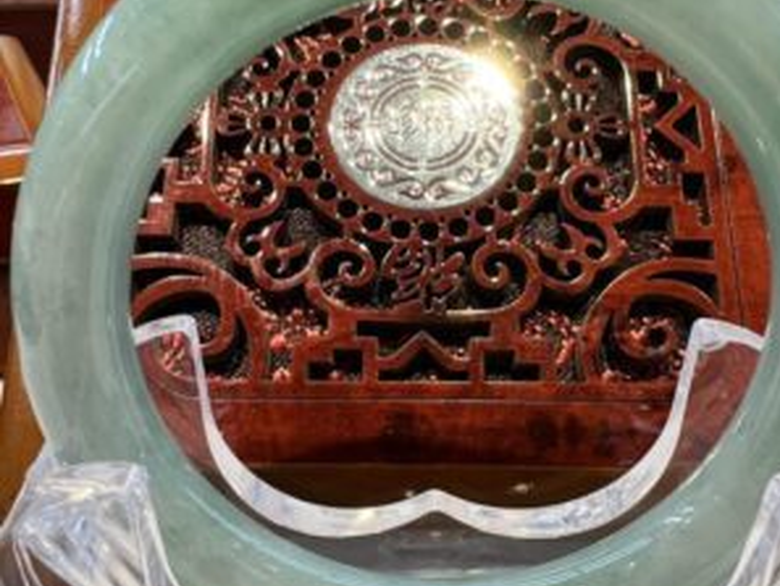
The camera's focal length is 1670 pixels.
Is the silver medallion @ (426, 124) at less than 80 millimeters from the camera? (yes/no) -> no
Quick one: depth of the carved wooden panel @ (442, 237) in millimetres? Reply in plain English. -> In camera coordinates, the carved wooden panel @ (442, 237) has a depth of 200 millimeters.
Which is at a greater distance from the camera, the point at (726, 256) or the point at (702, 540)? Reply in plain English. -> Between the point at (726, 256) and the point at (702, 540), the more distant from the lens is the point at (726, 256).
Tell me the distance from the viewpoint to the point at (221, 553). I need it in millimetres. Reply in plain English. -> The z-distance from the camera to the point at (221, 553) is 156 millimeters.
